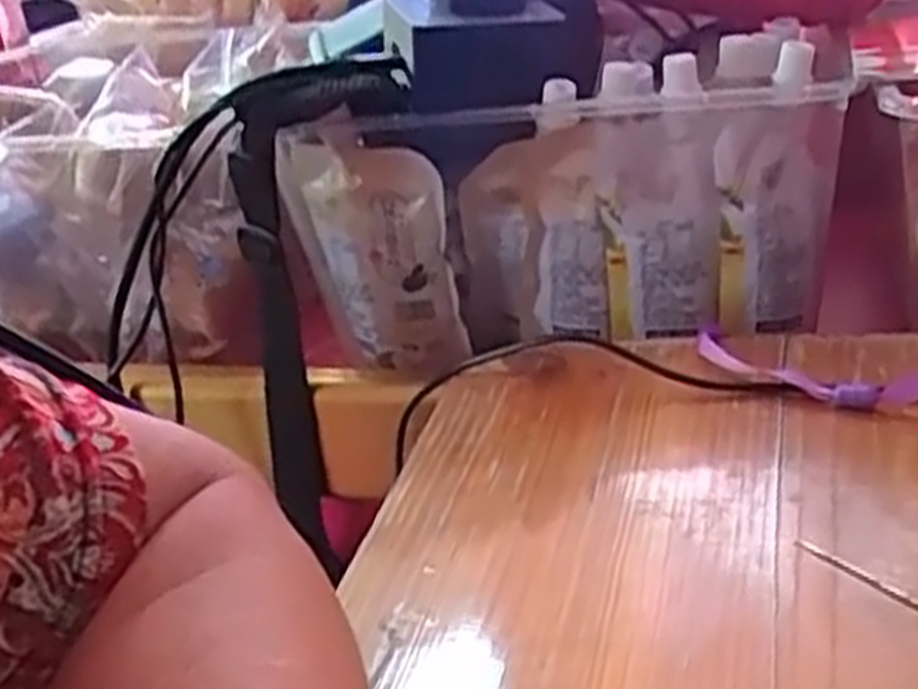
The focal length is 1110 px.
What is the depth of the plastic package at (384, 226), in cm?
55.6
